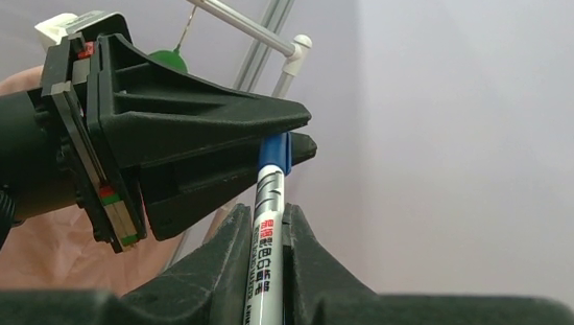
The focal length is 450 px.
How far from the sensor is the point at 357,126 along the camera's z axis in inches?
31.37

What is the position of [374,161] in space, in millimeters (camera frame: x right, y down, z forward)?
(150, -2, 775)

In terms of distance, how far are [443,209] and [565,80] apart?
25.3 cm

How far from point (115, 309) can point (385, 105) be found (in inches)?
30.11

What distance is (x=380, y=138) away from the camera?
773 mm

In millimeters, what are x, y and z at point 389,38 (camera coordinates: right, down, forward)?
(179, -217, 779)

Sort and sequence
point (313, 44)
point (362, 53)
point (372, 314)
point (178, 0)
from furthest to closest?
point (313, 44) → point (362, 53) → point (178, 0) → point (372, 314)

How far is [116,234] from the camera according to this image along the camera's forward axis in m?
0.18

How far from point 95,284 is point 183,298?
0.66 m

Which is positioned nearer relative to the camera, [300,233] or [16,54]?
[300,233]

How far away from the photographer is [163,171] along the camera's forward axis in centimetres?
18.6

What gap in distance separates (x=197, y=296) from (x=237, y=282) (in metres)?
0.02

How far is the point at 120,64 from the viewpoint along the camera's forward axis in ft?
0.71

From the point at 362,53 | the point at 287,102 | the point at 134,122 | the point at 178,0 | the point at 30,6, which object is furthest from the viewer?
the point at 362,53

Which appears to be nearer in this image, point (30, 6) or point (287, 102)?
point (287, 102)

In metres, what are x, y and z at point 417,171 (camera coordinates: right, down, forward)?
(0.214, 0.015, 0.733)

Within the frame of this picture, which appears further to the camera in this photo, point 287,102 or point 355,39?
point 355,39

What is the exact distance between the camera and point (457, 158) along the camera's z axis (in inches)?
27.69

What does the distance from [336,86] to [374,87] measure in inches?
2.88

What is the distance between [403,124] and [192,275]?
27.76 inches

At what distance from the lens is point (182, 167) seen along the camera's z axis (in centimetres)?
18.7

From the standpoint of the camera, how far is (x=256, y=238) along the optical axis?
5.05 inches

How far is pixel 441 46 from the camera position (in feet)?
2.39
